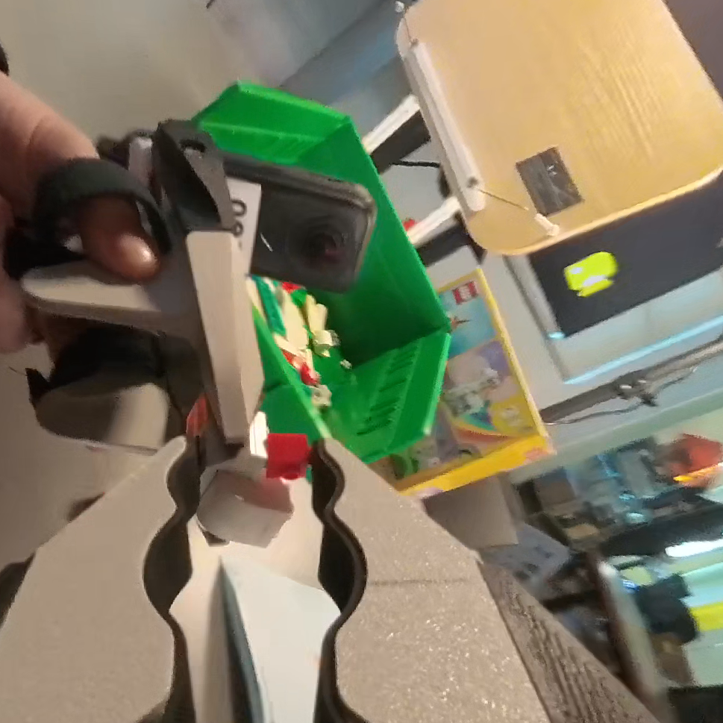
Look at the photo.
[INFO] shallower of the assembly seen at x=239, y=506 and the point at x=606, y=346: the assembly seen at x=239, y=506
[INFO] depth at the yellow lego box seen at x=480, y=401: 576 millimetres
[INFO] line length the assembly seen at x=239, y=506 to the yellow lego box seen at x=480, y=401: 452 millimetres
